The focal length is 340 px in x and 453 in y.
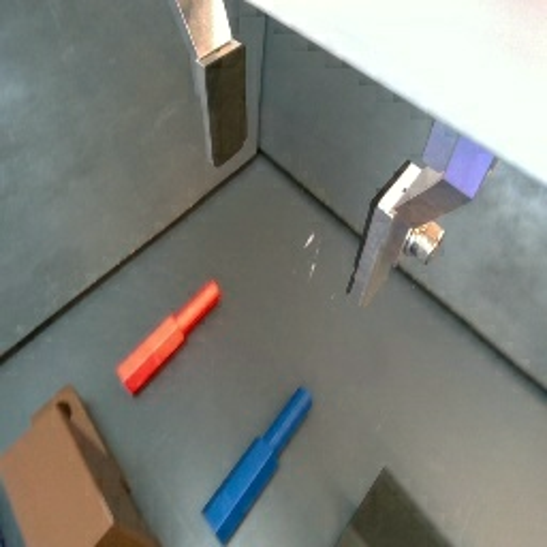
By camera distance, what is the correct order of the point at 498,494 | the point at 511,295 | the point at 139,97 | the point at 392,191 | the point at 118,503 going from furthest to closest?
the point at 139,97 → the point at 511,295 → the point at 498,494 → the point at 118,503 → the point at 392,191

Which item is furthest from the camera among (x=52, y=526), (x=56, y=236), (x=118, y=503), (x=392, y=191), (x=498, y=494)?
(x=56, y=236)

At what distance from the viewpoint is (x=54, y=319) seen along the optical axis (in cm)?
31.6

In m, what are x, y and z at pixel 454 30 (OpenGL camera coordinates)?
(0.035, 0.034, -0.062)

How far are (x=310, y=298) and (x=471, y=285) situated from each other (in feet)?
0.476

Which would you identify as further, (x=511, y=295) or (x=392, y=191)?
(x=511, y=295)

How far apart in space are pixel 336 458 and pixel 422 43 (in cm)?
23.6

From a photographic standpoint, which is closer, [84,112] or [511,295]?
[511,295]

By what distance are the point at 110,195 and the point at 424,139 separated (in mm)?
312

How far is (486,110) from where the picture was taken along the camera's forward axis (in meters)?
0.062

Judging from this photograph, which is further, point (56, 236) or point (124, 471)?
point (56, 236)

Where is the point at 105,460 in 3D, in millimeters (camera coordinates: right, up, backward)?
(-105, -90, -216)

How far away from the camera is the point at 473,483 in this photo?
0.244 m

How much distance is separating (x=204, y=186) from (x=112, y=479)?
10.00 inches

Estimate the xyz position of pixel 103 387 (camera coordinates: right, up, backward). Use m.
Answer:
(-0.139, -0.071, -0.283)

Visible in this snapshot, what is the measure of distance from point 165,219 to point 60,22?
6.44 inches

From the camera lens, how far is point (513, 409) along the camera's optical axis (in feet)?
0.885

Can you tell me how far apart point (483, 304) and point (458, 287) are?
0.023 metres

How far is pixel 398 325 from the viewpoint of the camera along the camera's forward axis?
1.013 ft

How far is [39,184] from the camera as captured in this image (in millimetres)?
301

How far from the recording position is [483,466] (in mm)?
249

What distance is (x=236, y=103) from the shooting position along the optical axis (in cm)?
16.2

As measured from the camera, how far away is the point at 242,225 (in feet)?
1.221
